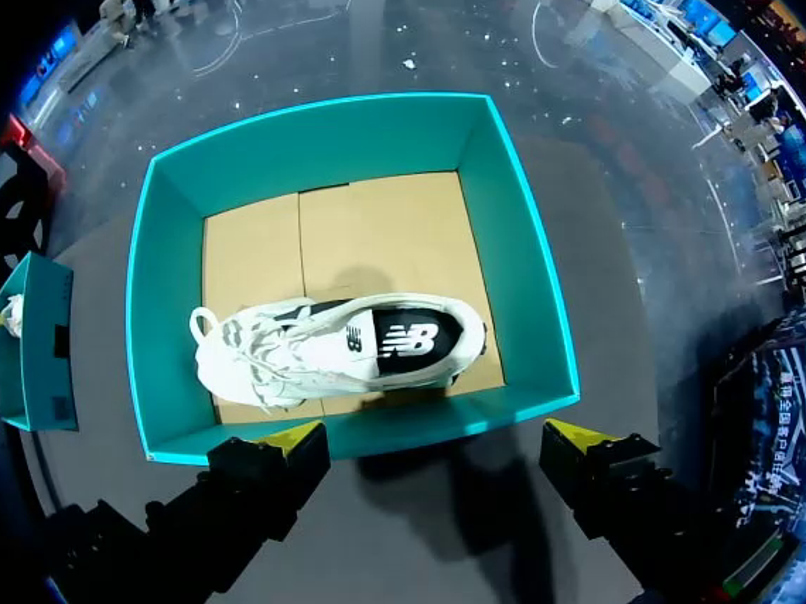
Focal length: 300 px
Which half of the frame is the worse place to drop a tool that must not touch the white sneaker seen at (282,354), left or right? left
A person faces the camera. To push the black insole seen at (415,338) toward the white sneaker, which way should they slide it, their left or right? right
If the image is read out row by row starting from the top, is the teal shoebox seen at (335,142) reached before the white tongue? yes
